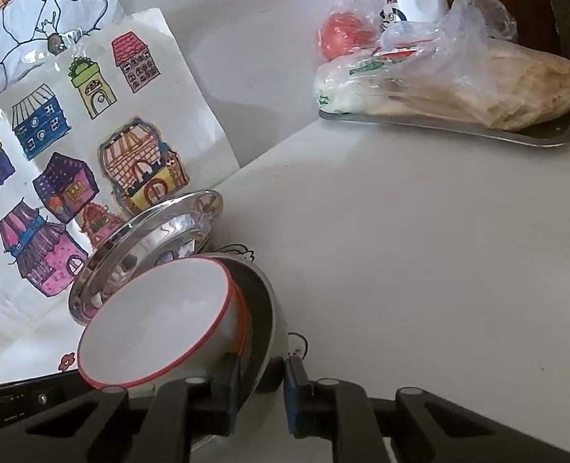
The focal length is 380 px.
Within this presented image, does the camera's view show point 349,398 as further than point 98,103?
No

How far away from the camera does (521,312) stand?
167 millimetres

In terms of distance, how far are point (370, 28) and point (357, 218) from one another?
0.25m

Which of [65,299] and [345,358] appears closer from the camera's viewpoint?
[345,358]

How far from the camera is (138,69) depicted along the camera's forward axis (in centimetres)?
35.5

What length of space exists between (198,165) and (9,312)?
284 millimetres

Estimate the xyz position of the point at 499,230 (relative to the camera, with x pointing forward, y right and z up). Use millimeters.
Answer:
(215, 137, 4)

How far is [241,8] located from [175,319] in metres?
0.38

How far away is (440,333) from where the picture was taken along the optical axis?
0.18 meters

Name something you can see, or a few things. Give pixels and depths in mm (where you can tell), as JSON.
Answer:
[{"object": "table", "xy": [434, 251], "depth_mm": 227}, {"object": "food tray", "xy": [460, 127], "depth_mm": 302}, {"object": "nested bowls", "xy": [202, 318]}]

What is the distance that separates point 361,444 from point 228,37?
1.410ft

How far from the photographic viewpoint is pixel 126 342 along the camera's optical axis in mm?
151

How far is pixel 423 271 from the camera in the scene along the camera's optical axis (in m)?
0.22

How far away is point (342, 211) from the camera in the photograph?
11.81 inches

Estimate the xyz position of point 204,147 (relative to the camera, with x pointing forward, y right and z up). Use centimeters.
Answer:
(41.2, -8.9, 9.5)

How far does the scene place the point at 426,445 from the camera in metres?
0.06

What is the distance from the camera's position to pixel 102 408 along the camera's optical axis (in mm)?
72

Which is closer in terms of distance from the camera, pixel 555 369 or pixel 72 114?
pixel 555 369
